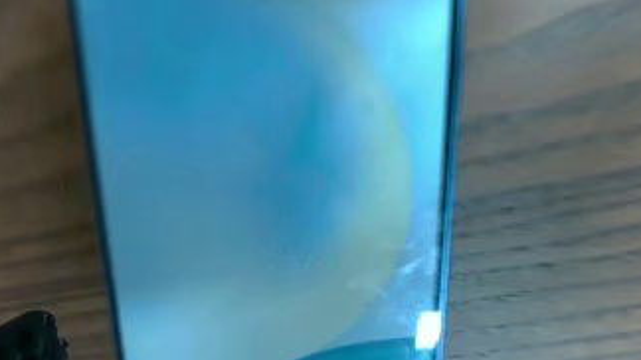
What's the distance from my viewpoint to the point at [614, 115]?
130 mm
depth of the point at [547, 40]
126 mm
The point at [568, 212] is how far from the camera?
141 mm
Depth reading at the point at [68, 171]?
151 mm
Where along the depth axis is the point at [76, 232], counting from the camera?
157 mm
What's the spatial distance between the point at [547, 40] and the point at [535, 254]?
50 mm
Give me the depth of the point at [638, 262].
144 mm
